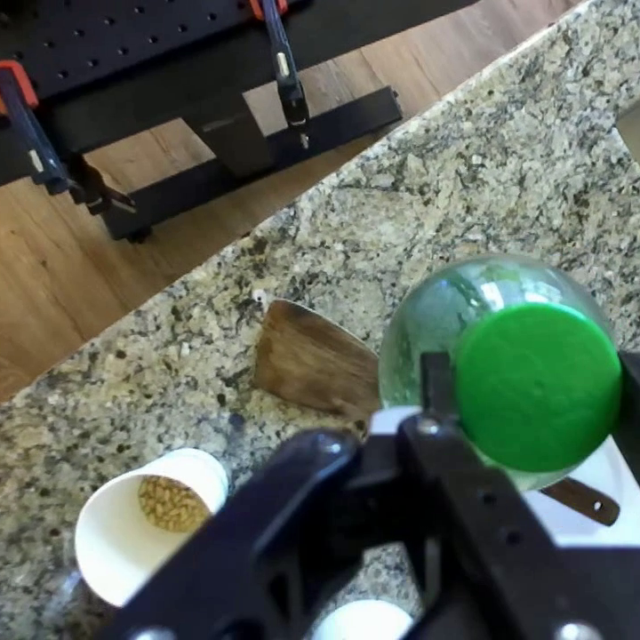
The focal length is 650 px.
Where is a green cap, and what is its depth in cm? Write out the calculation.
Location: (534, 358)
Edges: (537, 303), (537, 471)
Apparent span = 471 - 303 = 168 px
Actual span ≈ 4.1 cm
Depth = focal length × actual span / apparent span = 650 × 4.1 / 168 = 15.9 cm
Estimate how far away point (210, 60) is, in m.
0.539
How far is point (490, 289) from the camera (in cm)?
18.0
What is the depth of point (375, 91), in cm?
136.8
